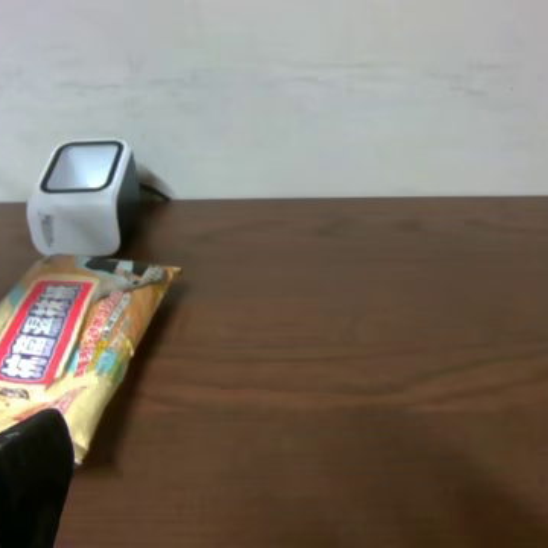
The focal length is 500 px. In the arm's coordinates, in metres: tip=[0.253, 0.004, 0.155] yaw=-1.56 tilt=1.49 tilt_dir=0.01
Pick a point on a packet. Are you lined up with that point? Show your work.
Packet: at (31, 358)
Where the gripper would land if it went straight down: below the picture
Offset right in the picture ~ -0.180 m
Offset up in the picture ~ 0.171 m
Picture right, in the arm's axes = (cos(yaw), sin(yaw)) = (cos(-1.56), sin(-1.56)) = (0.011, -1.000)
Picture up, in the arm's axes = (-sin(yaw), cos(yaw)) = (1.000, 0.011)
Move = offset right * picture right + offset up * picture up = -0.180 * (0.011, -1.000) + 0.171 * (1.000, 0.011) = (0.169, 0.182) m
Target = tip + move = (0.253, 0.004) + (0.169, 0.182) = (0.422, 0.186) m
Distance to move = sqrt(0.169**2 + 0.182**2) = 0.248 m
Lined up (within 0.02 m)? 0.248 >= 0.02, so no
